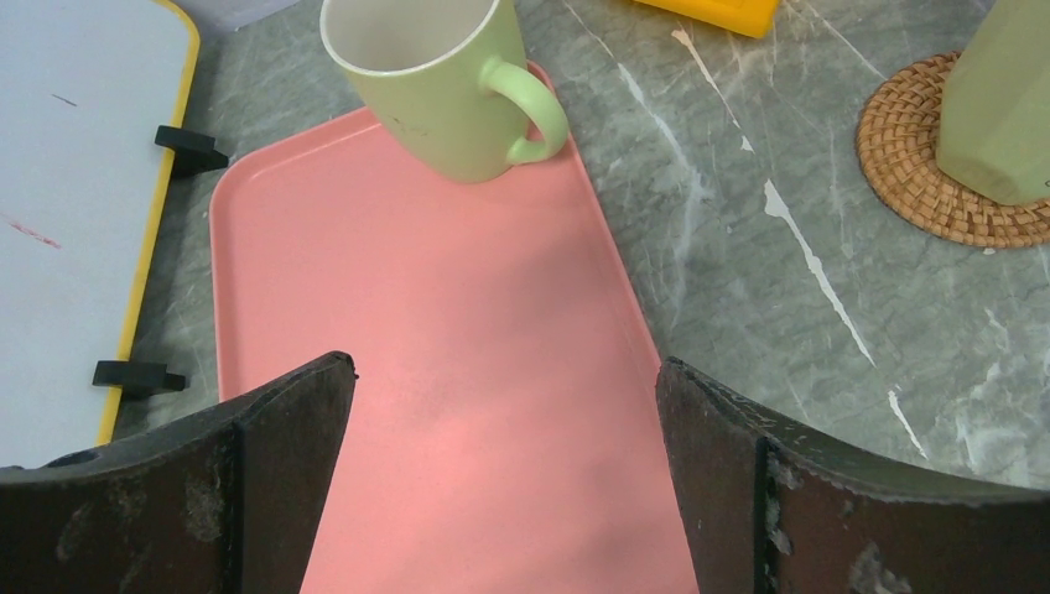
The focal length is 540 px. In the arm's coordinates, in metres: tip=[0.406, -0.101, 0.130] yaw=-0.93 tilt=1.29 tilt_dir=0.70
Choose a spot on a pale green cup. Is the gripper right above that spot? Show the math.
Pale green cup: pixel (457, 130)
Spot straight below the gripper: (559, 427)
Gap right in the image ≈ -0.035 m
Gap up in the image ≈ 0.124 m
Image right, in the arm's axes = (cos(yaw), sin(yaw)) = (cos(-0.93), sin(-0.93)) = (0.598, -0.802)
Image up, in the arm's axes = (-sin(yaw), cos(yaw)) = (0.802, 0.598)
Move = gap right × image right + gap up × image up = -0.035 × (0.598, -0.802) + 0.124 × (0.802, 0.598) = (0.079, 0.102) m
Target = tip + move = (0.406, -0.101) + (0.079, 0.102) = (0.485, 0.001) m
Distance to move = √(0.079² + 0.102²) = 0.129 m
Lined up (within 0.02 m)? 0.129 ≥ 0.02, so no
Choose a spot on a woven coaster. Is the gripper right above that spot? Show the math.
Woven coaster: pixel (939, 204)
Spot straight below the gripper: (559, 427)
Gap right in the image ≈ 0.179 m
Gap up in the image ≈ 0.095 m
Image right, in the arm's axes = (cos(yaw), sin(yaw)) = (cos(-0.93), sin(-0.93)) = (0.598, -0.802)
Image up, in the arm's axes = (-sin(yaw), cos(yaw)) = (0.802, 0.598)
Move = gap right × image right + gap up × image up = 0.179 × (0.598, -0.802) + 0.095 × (0.802, 0.598) = (0.183, -0.087) m
Target = tip + move = (0.406, -0.101) + (0.183, -0.087) = (0.589, -0.188) m
Distance to move = √(0.183² + (-0.087)²) = 0.203 m
Lined up (within 0.02 m)? 0.203 ≥ 0.02, so no
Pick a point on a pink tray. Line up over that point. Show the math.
Pink tray: pixel (500, 495)
Spot straight below the gripper: (559, 427)
Gap right in the image ≈ -0.028 m
Gap up in the image ≈ -0.029 m
Image right, in the arm's axes = (cos(yaw), sin(yaw)) = (cos(-0.93), sin(-0.93)) = (0.598, -0.802)
Image up, in the arm's axes = (-sin(yaw), cos(yaw)) = (0.802, 0.598)
Move = gap right × image right + gap up × image up = -0.028 × (0.598, -0.802) + (-0.029) × (0.802, 0.598) = (-0.040, 0.005) m
Target = tip + move = (0.406, -0.101) + (-0.040, 0.005) = (0.366, -0.096) m
Distance to move = √((-0.040)² + 0.005²) = 0.040 m
Already lined up (within 0.02 m)? 0.040 ≥ 0.02, so no
